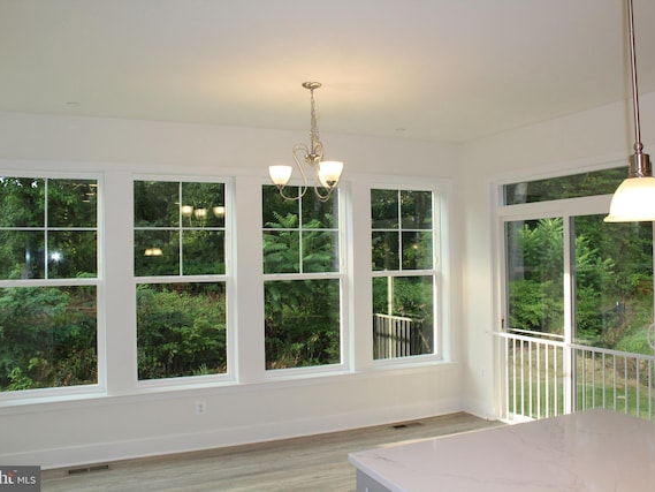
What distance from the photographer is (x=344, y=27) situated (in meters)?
2.72

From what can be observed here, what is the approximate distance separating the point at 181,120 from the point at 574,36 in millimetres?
2992

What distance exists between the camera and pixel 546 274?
495cm

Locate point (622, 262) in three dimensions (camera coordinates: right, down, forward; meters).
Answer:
(2.21, 0.12, 4.26)

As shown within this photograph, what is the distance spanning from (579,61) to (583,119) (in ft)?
4.36

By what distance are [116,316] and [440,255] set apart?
3138 mm

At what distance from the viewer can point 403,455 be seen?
74.8 inches

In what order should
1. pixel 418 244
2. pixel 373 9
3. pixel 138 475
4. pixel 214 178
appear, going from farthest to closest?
pixel 418 244, pixel 214 178, pixel 138 475, pixel 373 9

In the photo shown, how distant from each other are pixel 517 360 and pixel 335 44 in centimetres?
357

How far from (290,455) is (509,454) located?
293 cm

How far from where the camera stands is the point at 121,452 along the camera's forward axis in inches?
175

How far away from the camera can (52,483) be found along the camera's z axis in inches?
155

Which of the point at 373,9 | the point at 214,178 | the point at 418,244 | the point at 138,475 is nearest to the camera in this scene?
the point at 373,9

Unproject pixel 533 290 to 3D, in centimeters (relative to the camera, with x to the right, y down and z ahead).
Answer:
(185, 40, 510)

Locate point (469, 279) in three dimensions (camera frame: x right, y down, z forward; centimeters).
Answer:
(143, 34, 575)

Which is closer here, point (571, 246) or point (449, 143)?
point (571, 246)

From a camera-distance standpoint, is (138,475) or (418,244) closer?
(138,475)

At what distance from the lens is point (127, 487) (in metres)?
3.88

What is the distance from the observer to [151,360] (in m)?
4.68

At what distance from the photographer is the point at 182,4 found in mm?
2449

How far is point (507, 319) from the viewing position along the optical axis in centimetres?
539

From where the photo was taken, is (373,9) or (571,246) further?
(571,246)

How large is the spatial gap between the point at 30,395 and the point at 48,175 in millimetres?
1679
